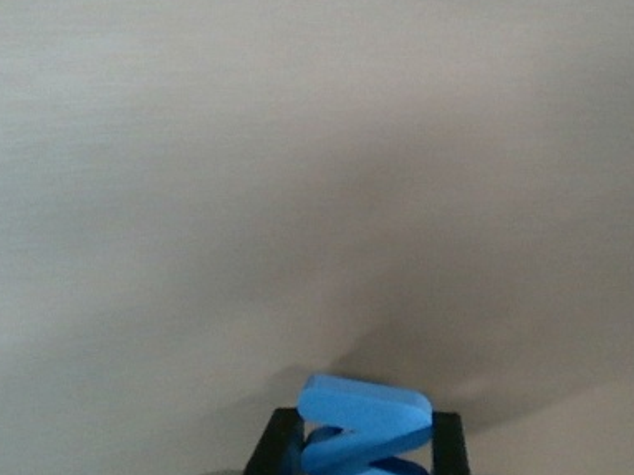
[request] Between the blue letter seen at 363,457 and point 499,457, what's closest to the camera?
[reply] The blue letter seen at 363,457
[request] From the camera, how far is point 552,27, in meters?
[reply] 0.135 meters
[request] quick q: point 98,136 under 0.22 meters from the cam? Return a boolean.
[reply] True
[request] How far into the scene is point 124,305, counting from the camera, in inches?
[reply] 6.7 inches
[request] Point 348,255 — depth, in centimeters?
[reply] 15.9 centimeters
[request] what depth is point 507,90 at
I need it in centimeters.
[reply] 14.1 centimeters
